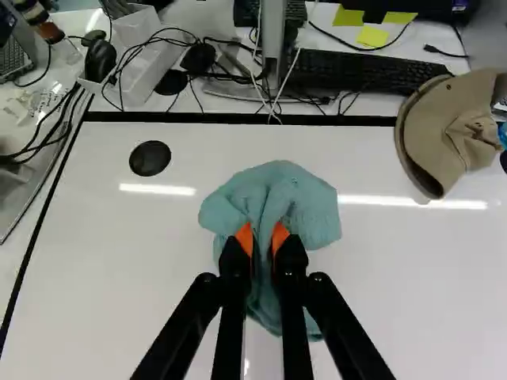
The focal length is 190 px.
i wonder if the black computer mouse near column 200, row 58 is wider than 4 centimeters Yes.
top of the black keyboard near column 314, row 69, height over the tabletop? 3.6 centimeters.
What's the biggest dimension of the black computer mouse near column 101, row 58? 9.2 centimeters.
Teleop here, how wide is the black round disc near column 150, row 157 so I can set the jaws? 8.8 centimeters.
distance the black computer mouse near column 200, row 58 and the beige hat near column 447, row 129 59.4 centimeters.
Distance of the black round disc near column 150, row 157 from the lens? 40.5 centimeters.
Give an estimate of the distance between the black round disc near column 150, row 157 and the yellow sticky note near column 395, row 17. 59.7 centimeters.
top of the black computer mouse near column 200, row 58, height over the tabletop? 3.9 centimeters.
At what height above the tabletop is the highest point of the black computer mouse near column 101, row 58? 8.2 centimeters.
